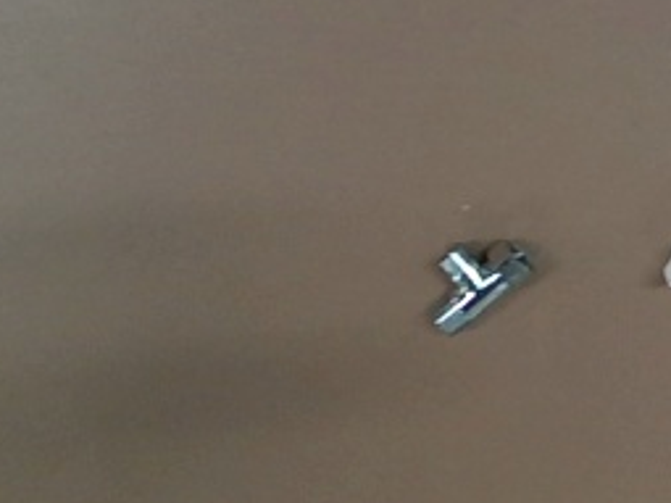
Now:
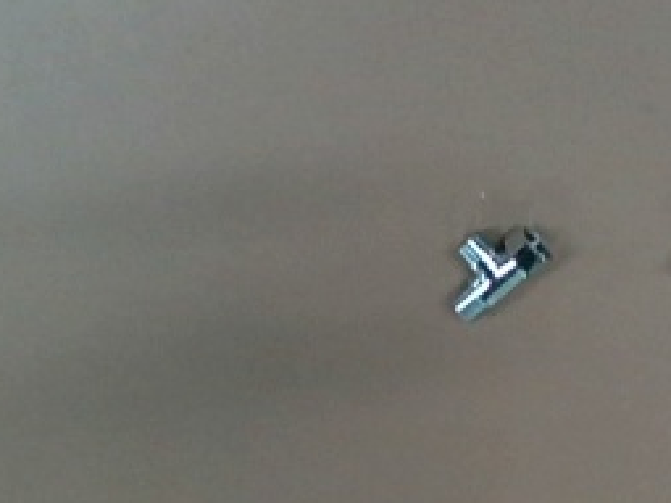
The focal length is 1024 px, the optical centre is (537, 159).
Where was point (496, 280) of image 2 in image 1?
[478, 292]
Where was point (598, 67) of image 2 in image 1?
[585, 81]
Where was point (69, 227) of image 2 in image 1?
[35, 236]
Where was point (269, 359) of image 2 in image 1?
[242, 373]
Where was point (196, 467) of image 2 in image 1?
[161, 486]
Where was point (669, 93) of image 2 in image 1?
[654, 108]
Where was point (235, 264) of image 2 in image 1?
[210, 275]
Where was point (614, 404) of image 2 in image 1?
[593, 418]
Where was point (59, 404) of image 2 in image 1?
[16, 421]
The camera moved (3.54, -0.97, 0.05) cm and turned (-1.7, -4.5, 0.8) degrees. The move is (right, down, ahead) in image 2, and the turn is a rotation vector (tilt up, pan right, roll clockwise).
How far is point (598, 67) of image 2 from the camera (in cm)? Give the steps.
Same point in image 1: (585, 81)
Lens distortion: small
Without the rotation = (585, 81) rotated by (1.7, 4.5, -0.8) degrees = (665, 48)
Disparity in x = 665 - 598 = 67 px
Pixels from centre = 665 - 537 = 128 px
Depth = (focal length × move right - pixels from centre × move ahead) / disparity = (1024 × 3.54 - 128 × 0.05) / 67 = (3624.96 - 6.4) / 67 = 3618.56 / 67 = 54.0 cm
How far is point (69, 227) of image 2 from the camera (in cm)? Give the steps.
Same point in image 1: (35, 236)
Lens distortion: small
Without the rotation = (35, 236) rotated by (1.7, 4.5, -0.8) degrees = (133, 210)
Disparity in x = 133 - 69 = 64 px
Pixels from centre = 133 - 537 = -404 px
Depth = (focal length × move right - pixels from centre × move ahead) / disparity = (1024 × 3.54 - (-404) × 0.05) / 64 = (3624.96 - (-20.2)) / 64 = 3645.16 / 64 = 57.0 cm
